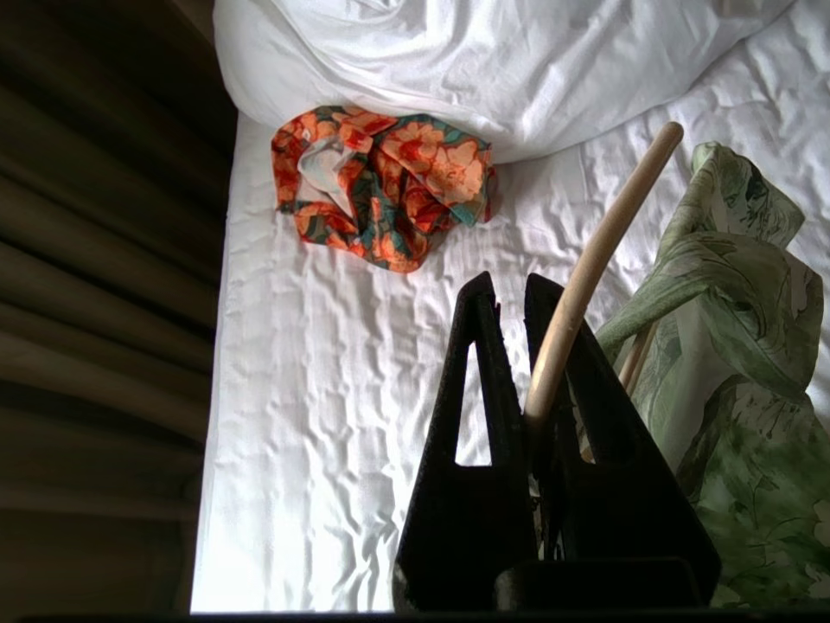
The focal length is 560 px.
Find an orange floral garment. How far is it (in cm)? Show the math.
Pixel: (382, 178)
Opposite edges: (372, 262), (388, 116)
Size in pixels = sqrt((388 - 372)^2 + (262 - 116)^2) = 147 px
Real size: about 22.6 cm
Depth = focal length * real size / size in pixels = 560 * 22.6 / 147 = 86.1 cm
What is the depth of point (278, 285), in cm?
95.8
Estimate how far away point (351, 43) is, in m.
0.810
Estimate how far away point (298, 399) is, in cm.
85.3
